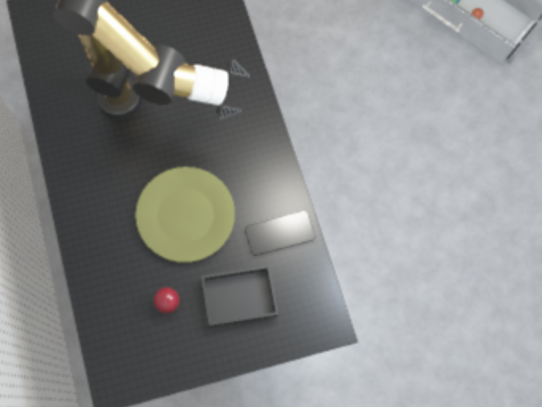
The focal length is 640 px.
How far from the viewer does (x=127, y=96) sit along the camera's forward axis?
159.2cm

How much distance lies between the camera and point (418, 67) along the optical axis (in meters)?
2.543

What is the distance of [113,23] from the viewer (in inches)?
49.60

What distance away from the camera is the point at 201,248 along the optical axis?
1.524m

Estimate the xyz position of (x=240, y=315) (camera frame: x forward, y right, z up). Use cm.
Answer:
(149.1, -7.0, -26.0)

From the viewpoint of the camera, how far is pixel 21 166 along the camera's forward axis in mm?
2190

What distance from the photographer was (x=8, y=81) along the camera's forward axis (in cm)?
241.2

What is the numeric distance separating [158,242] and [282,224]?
11.83 inches

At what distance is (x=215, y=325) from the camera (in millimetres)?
1461

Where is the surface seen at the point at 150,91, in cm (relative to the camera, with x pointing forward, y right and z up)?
(133.0, -25.1, 23.3)

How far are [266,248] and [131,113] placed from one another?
48.6 centimetres

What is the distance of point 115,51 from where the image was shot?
129.0 cm

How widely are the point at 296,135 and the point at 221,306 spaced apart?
1069 millimetres

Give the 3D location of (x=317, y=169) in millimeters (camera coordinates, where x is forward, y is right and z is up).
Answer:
(2388, 165, 124)

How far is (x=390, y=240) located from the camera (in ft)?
7.622

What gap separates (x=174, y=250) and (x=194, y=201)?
135mm

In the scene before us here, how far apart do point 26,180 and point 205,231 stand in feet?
3.201
